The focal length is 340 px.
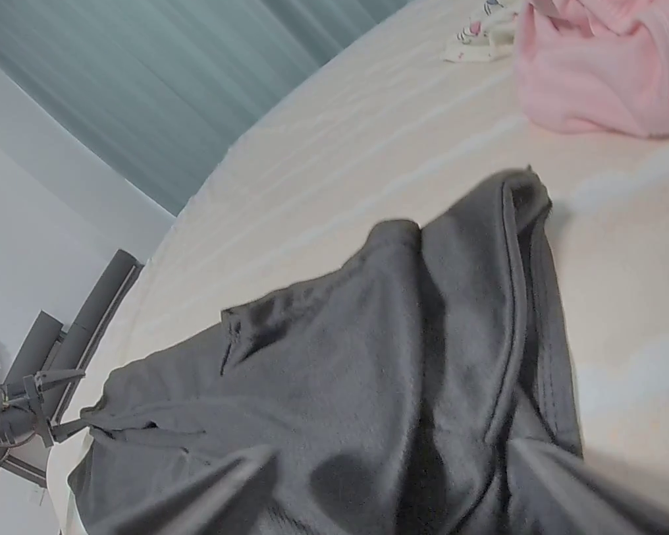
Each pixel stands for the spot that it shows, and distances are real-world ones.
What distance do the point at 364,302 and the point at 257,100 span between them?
1839 mm

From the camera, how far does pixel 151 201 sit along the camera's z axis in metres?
2.431

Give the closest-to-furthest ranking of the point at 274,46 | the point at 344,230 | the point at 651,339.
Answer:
the point at 651,339
the point at 344,230
the point at 274,46

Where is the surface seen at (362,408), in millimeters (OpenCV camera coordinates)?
(10, 56, 130)

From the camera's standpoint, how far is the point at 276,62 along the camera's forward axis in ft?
4.910

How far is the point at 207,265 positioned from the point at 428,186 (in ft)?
1.193

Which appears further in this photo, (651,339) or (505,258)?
(505,258)

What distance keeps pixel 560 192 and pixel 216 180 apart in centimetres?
105.6

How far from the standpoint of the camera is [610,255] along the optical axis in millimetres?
94

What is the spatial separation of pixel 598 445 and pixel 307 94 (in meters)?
0.941

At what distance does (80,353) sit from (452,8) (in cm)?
245.0

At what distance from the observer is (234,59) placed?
1544mm

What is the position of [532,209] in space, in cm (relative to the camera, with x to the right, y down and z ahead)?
(7.6, -2.3, 11.7)

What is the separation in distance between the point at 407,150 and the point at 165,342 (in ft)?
1.197

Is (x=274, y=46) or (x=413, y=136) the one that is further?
(x=274, y=46)

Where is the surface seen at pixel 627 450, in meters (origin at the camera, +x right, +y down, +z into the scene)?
(0.074, 0.048, 0.061)

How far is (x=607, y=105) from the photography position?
0.370ft

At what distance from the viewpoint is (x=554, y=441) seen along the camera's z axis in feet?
0.267

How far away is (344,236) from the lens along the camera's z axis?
236mm

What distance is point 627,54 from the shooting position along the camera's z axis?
0.094 m

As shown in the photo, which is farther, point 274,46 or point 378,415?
point 274,46

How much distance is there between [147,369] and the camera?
38.6 cm

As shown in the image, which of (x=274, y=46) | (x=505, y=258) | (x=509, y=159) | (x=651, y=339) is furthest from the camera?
(x=274, y=46)
